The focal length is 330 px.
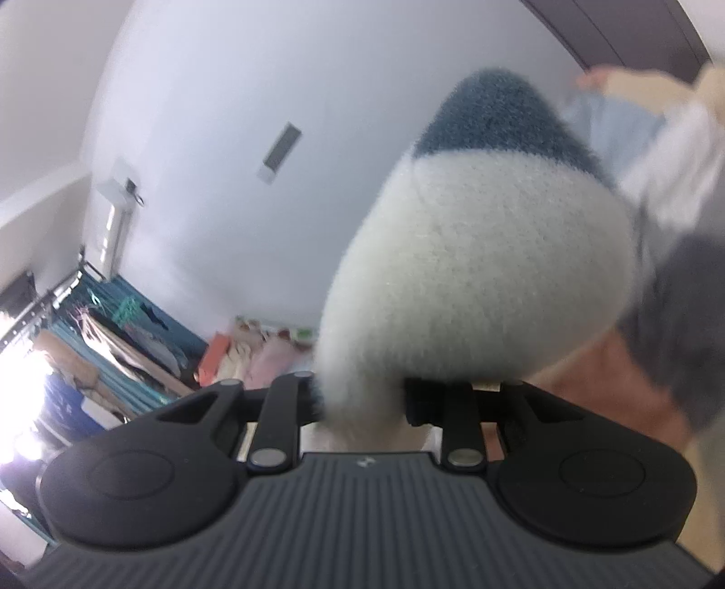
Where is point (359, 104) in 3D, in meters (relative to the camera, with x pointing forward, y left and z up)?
(1.462, 0.036, 0.832)

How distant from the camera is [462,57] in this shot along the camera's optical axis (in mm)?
1286

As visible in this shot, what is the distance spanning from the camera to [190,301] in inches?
87.83

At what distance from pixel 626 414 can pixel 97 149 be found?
2712 mm

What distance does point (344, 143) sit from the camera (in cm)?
157.3

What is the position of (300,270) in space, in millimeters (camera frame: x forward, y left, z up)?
(1997, 403, 44)

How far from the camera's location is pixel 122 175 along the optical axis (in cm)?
172.9

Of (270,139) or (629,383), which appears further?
(270,139)

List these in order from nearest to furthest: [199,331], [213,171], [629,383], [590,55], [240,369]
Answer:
[629,383], [590,55], [213,171], [240,369], [199,331]

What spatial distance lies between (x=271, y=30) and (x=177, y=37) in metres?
0.58

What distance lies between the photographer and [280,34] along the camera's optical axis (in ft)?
4.21

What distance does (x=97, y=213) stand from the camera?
1770 millimetres

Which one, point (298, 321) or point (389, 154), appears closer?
point (389, 154)

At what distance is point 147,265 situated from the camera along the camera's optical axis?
210.4 centimetres

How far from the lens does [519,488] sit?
0.146ft

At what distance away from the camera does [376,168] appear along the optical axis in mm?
1626

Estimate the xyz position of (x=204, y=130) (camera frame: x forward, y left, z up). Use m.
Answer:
(1.568, 0.897, 0.816)

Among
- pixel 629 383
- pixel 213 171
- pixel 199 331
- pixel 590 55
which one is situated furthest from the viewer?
pixel 199 331

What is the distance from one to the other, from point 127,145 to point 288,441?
2.34m

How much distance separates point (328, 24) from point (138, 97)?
121.4 centimetres

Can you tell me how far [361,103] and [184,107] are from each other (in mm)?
1005

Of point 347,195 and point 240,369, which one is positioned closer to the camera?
point 347,195

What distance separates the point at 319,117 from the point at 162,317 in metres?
1.87
